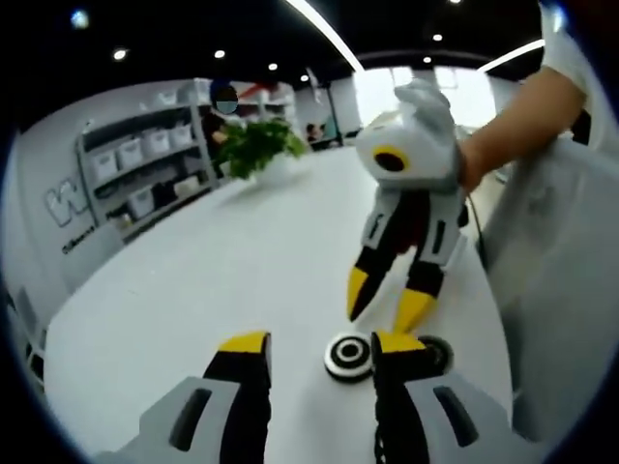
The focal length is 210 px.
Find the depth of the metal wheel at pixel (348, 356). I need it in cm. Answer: About 13 centimetres
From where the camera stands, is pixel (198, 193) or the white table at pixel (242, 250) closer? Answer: The white table at pixel (242, 250)
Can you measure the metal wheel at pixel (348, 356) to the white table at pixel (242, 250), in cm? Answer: About 29 centimetres
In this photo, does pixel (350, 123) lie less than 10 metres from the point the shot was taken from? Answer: Yes
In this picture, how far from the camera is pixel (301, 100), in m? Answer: About 4.38 metres
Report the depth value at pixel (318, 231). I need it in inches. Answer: About 14 inches
